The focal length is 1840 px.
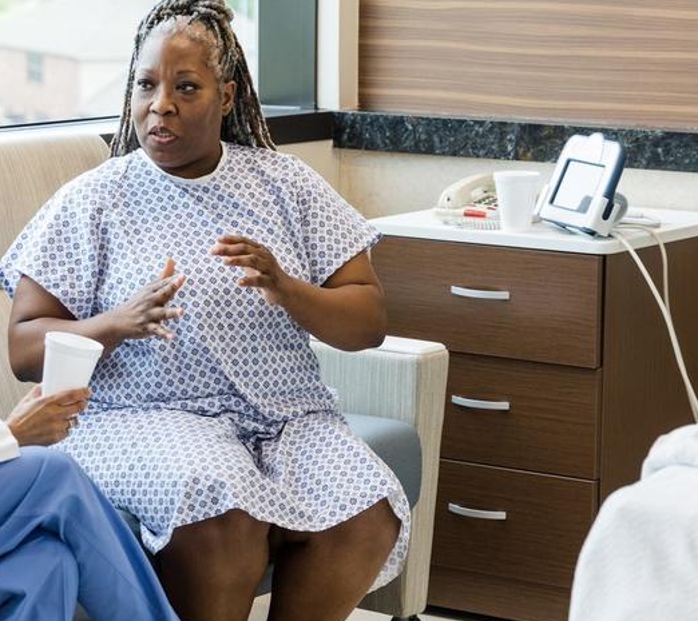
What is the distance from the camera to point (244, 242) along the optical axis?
9.28 feet

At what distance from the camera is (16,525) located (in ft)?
8.13

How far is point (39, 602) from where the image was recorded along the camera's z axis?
2.47 m

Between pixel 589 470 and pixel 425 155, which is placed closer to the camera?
pixel 589 470

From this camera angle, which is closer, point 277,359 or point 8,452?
point 8,452

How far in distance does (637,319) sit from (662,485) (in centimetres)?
156

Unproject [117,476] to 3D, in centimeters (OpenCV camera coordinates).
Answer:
(-36, 26, 282)

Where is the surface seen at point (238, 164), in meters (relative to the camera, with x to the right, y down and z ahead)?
(-0.19, -0.25, 3.13)

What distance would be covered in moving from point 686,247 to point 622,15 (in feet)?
2.06

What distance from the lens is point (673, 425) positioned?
3.75 m

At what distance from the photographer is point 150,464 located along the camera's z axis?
2789 millimetres

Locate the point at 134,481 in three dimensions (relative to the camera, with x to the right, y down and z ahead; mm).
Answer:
(-327, 261, 2794)

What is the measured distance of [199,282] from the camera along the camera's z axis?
2.99 metres

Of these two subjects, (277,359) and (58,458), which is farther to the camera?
(277,359)

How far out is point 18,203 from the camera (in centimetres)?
338

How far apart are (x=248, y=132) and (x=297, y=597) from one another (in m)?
0.82

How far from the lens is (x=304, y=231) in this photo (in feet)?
10.3

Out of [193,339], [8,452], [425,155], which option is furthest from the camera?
[425,155]

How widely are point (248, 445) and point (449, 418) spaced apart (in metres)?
0.73

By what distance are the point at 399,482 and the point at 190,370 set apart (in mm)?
391

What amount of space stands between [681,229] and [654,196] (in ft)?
1.10

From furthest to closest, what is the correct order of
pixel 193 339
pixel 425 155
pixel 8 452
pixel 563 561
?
pixel 425 155 > pixel 563 561 > pixel 193 339 > pixel 8 452

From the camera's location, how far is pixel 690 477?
6.72ft
